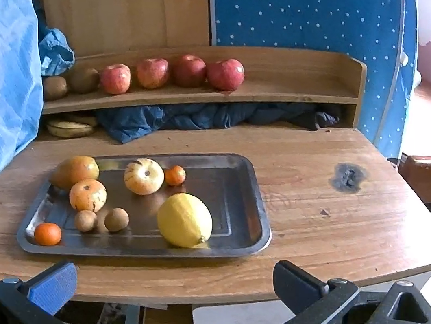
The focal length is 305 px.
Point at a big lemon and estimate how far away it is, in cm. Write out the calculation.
Position in the image: (184, 220)
Opposite edges: (170, 196), (198, 245)
Size in pixels = sqrt((198 - 170)^2 + (245 - 196)^2) = 56 px
Physical size ≈ 6.0 cm
Depth = focal length * physical size / size in pixels = 305 * 6.0 / 56 = 32.7 cm
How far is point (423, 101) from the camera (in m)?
1.43
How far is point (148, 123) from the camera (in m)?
0.56
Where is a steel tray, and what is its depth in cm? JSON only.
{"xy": [235, 173], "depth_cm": 44.3}
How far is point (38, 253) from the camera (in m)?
0.32
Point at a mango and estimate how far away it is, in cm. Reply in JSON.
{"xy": [74, 171], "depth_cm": 39.9}
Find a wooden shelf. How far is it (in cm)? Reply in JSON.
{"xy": [293, 88], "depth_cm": 54.8}
